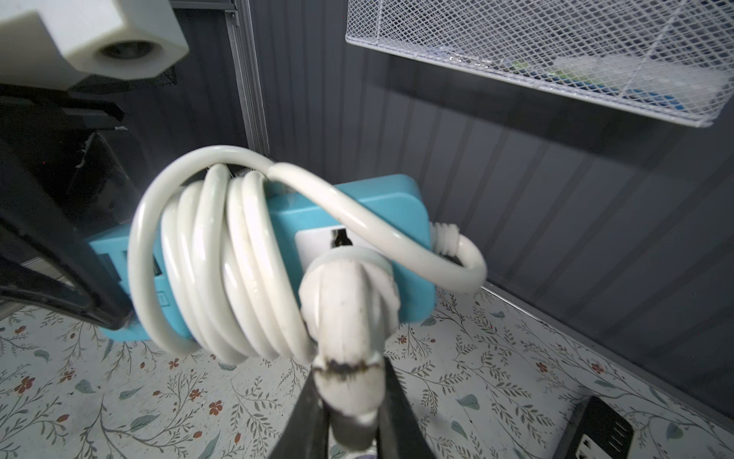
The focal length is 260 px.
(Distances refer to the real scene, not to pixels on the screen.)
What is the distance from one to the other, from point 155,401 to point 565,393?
0.579 m

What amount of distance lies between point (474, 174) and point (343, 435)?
1.570 ft

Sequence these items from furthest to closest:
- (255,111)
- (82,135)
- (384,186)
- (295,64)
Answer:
(255,111)
(295,64)
(82,135)
(384,186)

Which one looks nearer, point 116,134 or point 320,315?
point 320,315

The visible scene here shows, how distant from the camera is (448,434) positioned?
0.336 metres

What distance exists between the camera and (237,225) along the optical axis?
8.6 cm

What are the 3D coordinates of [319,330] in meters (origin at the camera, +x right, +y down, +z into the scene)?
(-0.010, 0.027, 0.072)

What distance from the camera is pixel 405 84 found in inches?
18.63

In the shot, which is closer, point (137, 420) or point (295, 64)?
point (137, 420)

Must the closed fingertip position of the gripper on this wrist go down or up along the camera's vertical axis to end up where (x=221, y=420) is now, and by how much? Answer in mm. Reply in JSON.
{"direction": "down", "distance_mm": 183}

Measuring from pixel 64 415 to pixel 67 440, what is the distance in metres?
0.031

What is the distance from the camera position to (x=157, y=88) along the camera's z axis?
57.3cm

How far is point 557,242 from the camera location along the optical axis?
1.410ft

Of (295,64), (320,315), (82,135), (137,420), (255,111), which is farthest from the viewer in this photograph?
(255,111)

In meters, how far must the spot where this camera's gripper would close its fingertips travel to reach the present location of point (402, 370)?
0.338

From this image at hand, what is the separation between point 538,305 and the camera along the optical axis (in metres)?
0.504

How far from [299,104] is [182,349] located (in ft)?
2.180

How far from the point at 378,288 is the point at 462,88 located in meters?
0.442

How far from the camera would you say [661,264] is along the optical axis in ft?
1.182

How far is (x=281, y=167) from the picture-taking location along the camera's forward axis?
3.73 inches

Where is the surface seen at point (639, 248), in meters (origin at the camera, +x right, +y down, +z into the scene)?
(0.407, 0.032, 0.368)

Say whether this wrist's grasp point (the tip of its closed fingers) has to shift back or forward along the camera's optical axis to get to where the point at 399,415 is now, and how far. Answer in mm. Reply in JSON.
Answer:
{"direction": "back", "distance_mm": 36}

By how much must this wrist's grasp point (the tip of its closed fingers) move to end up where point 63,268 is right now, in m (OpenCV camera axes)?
(-0.118, -0.034, 0.007)

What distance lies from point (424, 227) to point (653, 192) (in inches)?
17.23

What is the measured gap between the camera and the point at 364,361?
0.217 ft

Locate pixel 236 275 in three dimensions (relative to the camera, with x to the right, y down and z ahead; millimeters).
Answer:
(-39, 16, 85)

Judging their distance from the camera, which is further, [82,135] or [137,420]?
[137,420]
